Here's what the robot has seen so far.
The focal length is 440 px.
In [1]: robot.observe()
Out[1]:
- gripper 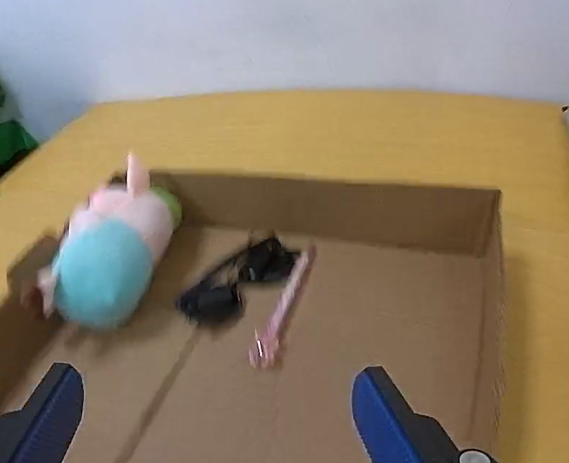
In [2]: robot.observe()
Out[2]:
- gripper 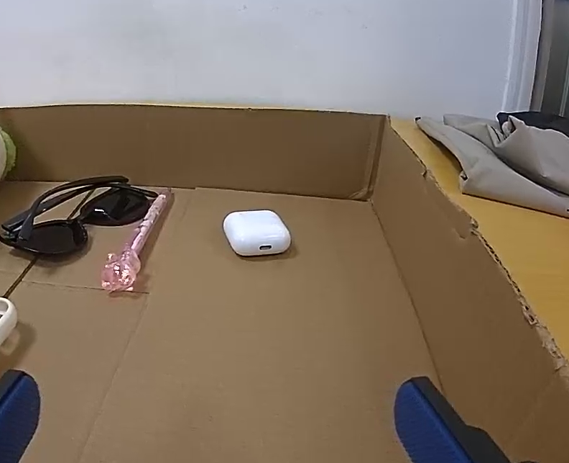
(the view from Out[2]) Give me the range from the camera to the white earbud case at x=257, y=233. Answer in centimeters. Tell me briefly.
The camera is 30.6 centimeters from the white earbud case at x=257, y=233.
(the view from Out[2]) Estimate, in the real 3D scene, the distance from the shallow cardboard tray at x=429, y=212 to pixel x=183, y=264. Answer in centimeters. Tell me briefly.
It's about 16.5 centimeters.
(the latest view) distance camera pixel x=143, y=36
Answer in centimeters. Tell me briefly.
I'd say 76.1 centimeters.
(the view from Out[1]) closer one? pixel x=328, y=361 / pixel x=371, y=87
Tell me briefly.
Pixel x=328, y=361 is in front.
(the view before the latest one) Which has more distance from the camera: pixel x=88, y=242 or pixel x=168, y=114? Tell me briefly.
Pixel x=168, y=114, I'd say.
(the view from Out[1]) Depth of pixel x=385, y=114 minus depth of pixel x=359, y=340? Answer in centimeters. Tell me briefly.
Something like 35.1 centimeters.
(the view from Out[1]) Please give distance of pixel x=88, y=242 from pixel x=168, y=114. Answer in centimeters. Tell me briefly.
Close to 57.6 centimeters.
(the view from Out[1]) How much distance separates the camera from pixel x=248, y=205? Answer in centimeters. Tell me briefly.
49.6 centimeters, roughly.
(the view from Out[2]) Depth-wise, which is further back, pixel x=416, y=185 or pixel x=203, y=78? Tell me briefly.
Pixel x=203, y=78 is the more distant one.
